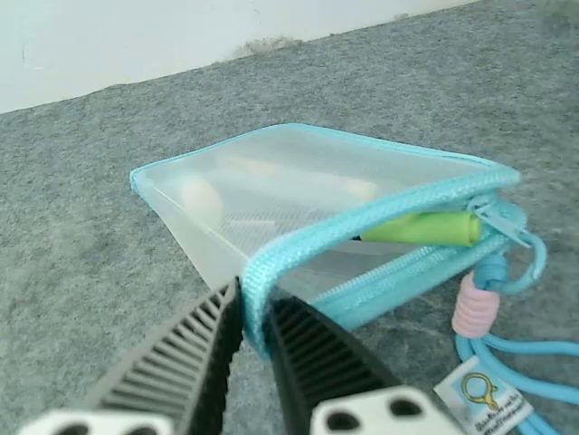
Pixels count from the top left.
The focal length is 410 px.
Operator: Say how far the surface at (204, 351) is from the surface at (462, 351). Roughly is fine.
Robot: approx 5 in
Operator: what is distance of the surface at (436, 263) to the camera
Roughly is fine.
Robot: The surface at (436, 263) sits about 5 in away.
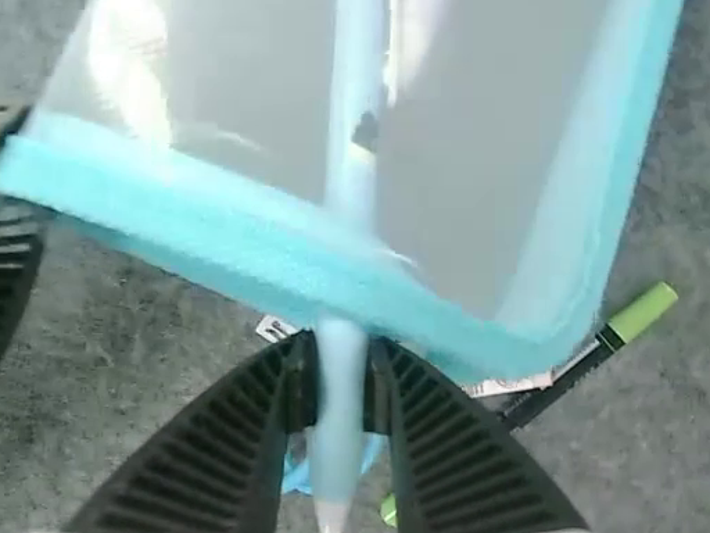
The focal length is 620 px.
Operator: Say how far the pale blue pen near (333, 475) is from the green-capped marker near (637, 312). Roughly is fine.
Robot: approx 6 in
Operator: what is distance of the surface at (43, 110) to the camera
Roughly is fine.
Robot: The surface at (43, 110) sits about 5 in away.
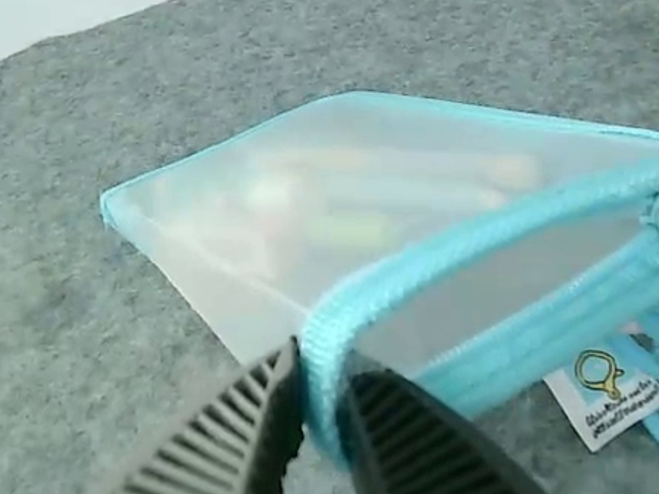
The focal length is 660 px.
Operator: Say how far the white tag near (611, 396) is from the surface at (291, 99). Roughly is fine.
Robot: approx 8 in
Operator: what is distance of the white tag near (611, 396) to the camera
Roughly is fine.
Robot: The white tag near (611, 396) sits about 7 in away.
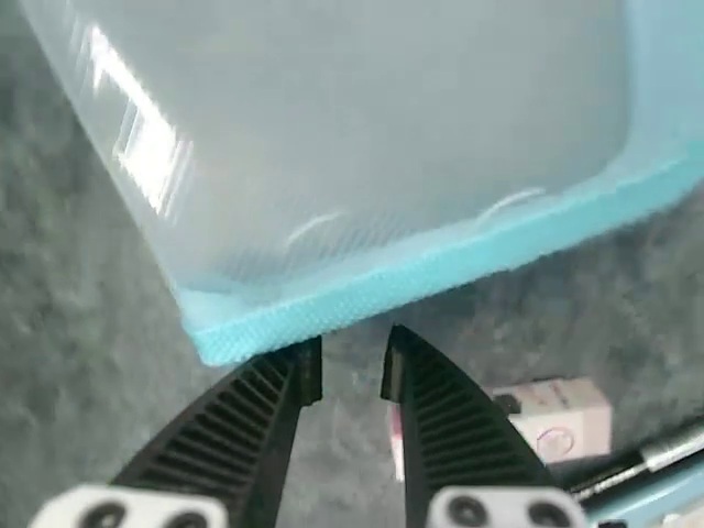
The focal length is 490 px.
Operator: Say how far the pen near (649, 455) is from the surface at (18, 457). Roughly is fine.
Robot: approx 8 in
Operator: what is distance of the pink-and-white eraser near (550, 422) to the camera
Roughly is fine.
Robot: The pink-and-white eraser near (550, 422) sits about 5 in away.
